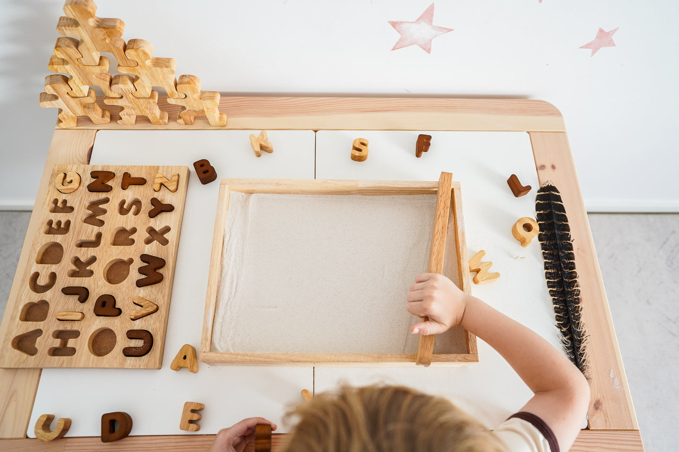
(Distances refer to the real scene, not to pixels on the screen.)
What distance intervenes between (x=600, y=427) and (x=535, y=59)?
71cm

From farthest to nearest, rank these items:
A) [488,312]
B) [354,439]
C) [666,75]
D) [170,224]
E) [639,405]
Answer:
[639,405] → [666,75] → [170,224] → [488,312] → [354,439]

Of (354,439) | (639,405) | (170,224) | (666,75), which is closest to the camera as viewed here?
(354,439)

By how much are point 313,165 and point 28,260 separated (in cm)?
55

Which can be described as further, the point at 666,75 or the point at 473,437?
the point at 666,75

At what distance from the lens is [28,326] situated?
669 millimetres

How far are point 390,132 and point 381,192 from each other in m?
0.18

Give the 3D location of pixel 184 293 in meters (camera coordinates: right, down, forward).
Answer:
(-0.28, 0.12, 0.70)

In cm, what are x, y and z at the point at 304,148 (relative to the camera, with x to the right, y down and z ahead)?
(-7, -16, 83)

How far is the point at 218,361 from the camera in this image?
61 cm

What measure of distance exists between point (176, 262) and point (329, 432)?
0.44 meters

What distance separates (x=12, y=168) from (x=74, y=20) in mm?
808

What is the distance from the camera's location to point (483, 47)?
0.81m

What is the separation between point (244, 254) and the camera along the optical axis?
70 cm

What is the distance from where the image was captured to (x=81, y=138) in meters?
0.83

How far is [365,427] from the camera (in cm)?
43

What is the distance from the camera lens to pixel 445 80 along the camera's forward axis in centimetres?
89

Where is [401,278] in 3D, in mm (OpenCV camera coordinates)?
(108, 93, 688)

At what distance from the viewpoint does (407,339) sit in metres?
0.65

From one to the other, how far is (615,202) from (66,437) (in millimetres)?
1694

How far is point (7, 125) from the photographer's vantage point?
1003mm

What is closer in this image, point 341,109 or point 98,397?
point 98,397
